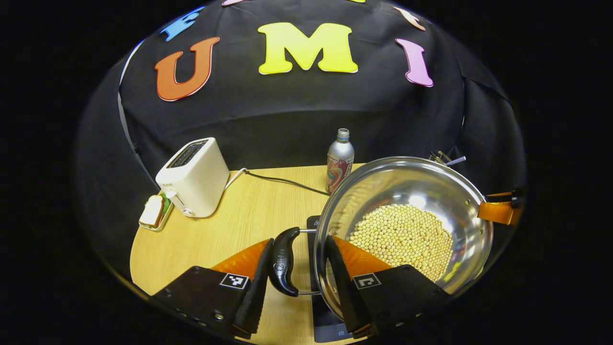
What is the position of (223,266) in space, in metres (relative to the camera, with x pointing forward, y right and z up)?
(0.081, -0.060, -0.075)

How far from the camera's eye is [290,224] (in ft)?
1.071

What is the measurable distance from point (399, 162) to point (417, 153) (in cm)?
55.8

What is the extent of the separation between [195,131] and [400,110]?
0.816m

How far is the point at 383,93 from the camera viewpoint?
1.449 ft

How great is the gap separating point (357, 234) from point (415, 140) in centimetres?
62.6

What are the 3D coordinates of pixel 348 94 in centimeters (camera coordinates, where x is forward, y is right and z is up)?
(45.6, 15.0, 32.3)

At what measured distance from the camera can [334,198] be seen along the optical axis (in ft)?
0.557

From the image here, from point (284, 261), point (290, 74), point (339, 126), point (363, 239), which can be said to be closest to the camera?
point (284, 261)

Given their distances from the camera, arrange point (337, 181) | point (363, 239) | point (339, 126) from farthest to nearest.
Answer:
1. point (339, 126)
2. point (337, 181)
3. point (363, 239)

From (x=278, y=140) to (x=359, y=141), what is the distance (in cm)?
31.7

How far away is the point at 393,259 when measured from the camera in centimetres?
15.1

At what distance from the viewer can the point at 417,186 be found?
0.670ft

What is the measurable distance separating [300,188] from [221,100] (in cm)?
44.0

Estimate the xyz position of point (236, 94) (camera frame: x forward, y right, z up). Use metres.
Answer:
(0.416, -0.236, 0.315)

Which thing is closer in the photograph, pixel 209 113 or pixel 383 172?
pixel 383 172

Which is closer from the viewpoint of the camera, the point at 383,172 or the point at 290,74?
the point at 383,172

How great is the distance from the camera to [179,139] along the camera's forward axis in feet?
1.487

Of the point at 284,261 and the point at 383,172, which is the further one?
the point at 383,172

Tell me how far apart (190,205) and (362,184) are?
37.3 cm

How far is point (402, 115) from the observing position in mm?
492

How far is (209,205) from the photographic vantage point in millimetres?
324

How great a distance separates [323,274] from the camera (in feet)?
0.340
